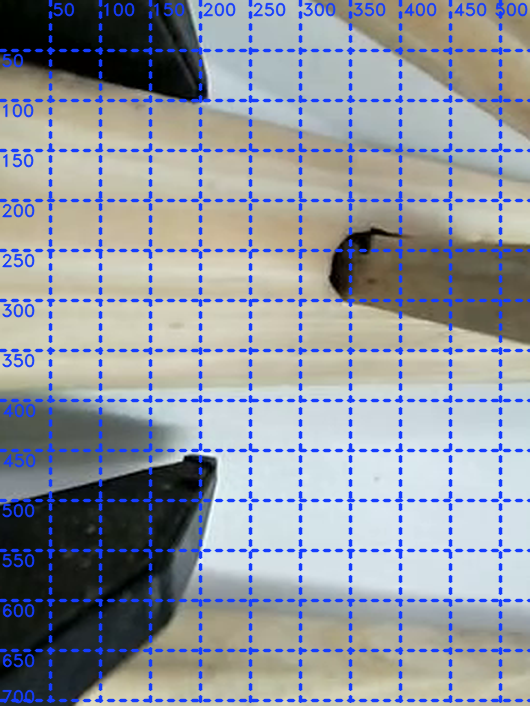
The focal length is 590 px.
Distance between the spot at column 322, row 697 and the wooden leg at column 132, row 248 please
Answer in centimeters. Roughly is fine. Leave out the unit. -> 9
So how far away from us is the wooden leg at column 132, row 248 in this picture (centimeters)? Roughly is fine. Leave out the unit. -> 8
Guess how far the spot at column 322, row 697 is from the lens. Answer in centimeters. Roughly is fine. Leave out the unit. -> 11
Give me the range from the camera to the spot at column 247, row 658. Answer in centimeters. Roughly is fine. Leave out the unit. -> 11
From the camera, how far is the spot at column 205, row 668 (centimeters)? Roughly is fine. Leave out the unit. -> 10
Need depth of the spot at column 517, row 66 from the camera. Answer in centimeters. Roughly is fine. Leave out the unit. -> 12
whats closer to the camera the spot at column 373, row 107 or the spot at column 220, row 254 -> spot at column 220, row 254
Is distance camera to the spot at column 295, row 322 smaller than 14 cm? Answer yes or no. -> Yes
